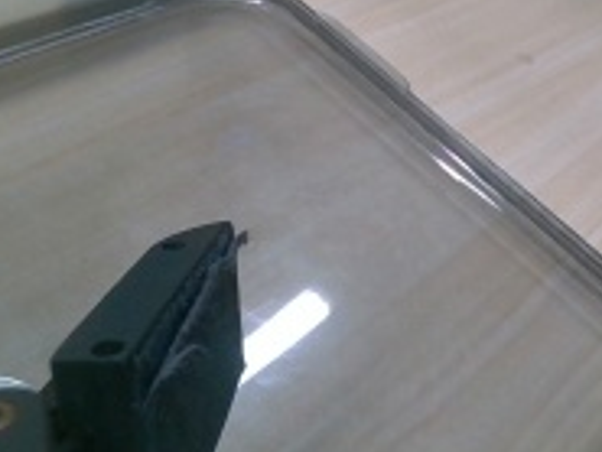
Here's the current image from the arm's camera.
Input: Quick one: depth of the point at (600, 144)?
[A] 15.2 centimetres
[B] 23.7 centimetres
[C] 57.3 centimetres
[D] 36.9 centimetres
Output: [B]
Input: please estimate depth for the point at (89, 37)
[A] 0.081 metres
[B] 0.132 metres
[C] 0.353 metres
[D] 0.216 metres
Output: [D]
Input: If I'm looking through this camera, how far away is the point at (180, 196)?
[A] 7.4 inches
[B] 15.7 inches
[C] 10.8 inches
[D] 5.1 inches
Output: [A]
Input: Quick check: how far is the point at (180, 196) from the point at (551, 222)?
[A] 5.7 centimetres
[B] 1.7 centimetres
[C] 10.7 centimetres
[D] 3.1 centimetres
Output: [C]
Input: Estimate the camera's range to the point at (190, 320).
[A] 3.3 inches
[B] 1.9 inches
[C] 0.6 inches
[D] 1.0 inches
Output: [A]
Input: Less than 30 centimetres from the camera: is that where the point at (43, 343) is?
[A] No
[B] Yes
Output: [B]
